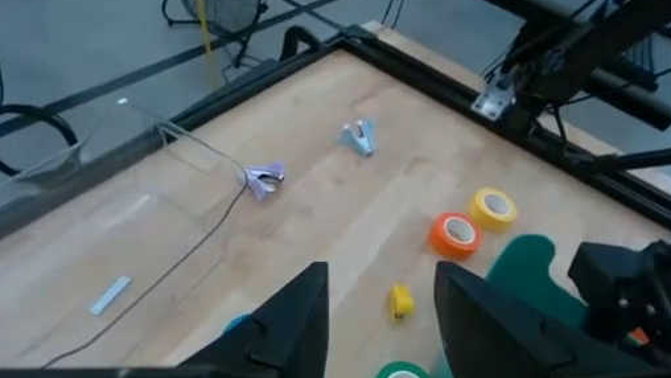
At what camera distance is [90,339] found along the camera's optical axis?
370mm

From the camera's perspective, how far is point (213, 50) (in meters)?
2.37

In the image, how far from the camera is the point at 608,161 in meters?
0.70

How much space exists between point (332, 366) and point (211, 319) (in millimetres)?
124

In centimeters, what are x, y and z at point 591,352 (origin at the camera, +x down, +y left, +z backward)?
(2.4, -3.8, -6.1)

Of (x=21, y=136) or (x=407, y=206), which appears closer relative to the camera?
(x=407, y=206)

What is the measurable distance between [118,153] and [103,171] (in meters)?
0.03

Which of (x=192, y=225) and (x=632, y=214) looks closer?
(x=192, y=225)

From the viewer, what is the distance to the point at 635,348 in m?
0.33

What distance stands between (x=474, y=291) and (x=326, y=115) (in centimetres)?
61.7

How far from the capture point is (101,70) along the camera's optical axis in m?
2.08

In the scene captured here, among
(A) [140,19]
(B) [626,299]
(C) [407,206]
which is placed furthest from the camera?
(A) [140,19]

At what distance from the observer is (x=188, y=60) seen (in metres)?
2.29

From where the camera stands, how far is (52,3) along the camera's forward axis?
7.824ft

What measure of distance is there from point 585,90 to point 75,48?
2.27 meters

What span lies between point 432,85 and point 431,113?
0.249ft

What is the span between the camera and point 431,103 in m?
0.79

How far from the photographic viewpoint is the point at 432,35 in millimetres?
3053

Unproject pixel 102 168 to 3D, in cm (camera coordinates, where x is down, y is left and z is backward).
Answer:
(-2.3, 26.6, -49.0)

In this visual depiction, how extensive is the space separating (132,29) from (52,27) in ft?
1.25

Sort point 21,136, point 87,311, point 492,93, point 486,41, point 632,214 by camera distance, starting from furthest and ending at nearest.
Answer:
point 486,41, point 21,136, point 492,93, point 632,214, point 87,311

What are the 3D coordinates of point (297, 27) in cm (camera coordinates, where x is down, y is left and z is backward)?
(-29.8, 6.9, -79.7)

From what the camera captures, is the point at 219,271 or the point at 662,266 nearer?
the point at 662,266
